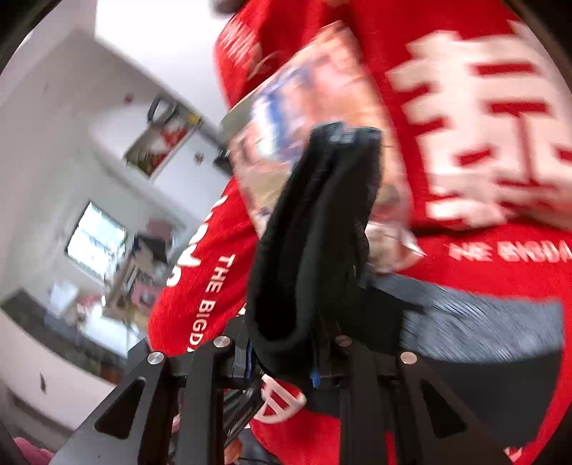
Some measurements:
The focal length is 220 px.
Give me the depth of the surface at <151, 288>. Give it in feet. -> 8.8 feet
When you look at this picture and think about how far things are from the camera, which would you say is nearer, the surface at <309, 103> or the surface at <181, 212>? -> the surface at <309, 103>
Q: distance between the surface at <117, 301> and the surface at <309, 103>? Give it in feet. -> 10.9 feet
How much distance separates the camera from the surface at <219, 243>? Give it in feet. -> 1.8 feet
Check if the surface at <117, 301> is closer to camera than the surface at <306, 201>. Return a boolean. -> false
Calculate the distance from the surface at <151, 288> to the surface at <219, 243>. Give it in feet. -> 9.2 feet
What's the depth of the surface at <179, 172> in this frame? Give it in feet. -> 6.5 feet
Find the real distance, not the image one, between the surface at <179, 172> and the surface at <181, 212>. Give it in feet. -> 1.4 feet
